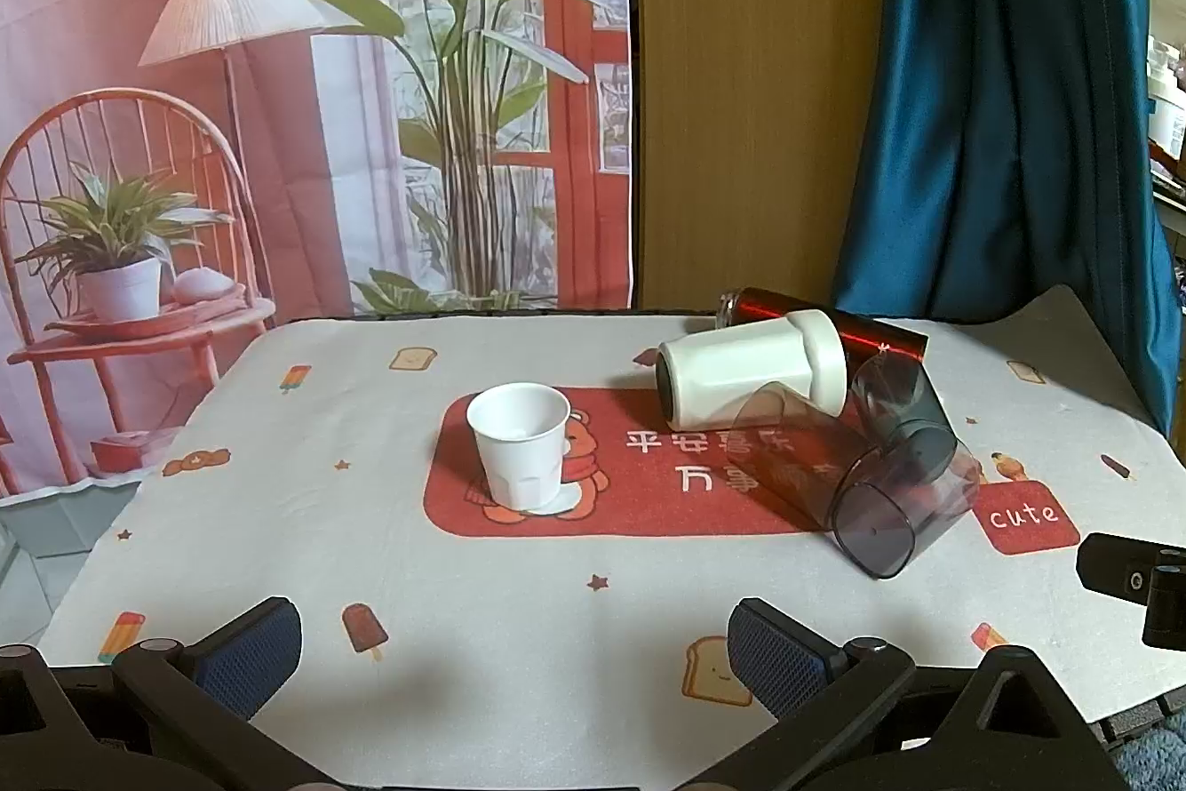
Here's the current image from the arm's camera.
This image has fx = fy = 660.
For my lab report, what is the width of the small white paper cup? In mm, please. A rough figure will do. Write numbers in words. fifty-five millimetres
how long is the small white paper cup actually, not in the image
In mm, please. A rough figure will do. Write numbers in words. eighty-seven millimetres
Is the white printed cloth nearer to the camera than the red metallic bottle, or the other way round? the white printed cloth
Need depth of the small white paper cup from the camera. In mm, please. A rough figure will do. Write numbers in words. three hundred ninety-seven millimetres
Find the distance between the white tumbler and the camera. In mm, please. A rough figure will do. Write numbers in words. four hundred fifty-one millimetres
